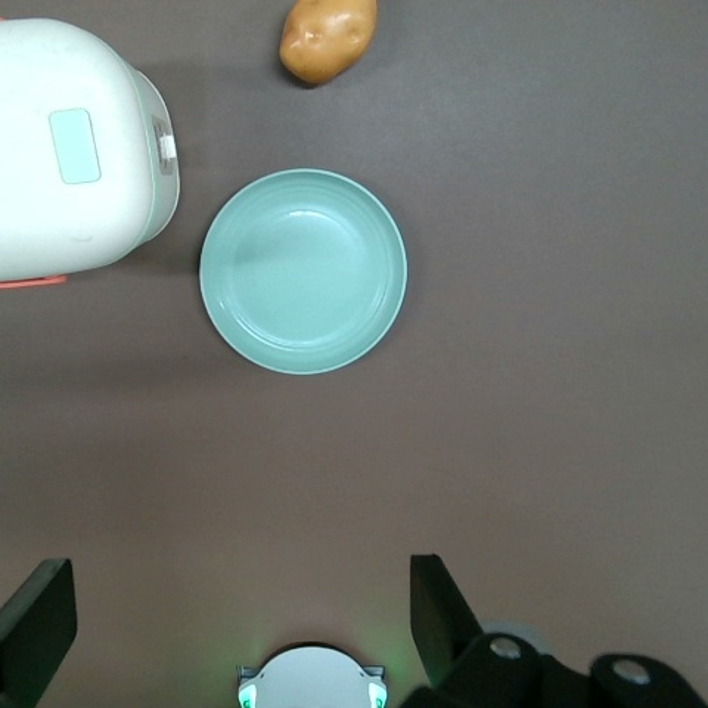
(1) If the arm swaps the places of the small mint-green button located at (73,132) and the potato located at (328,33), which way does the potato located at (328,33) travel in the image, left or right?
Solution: left
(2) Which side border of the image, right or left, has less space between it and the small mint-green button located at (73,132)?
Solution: left
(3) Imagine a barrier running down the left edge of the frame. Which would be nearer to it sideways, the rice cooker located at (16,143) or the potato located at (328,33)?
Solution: the rice cooker
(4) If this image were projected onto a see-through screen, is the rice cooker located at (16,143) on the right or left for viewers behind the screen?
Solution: right
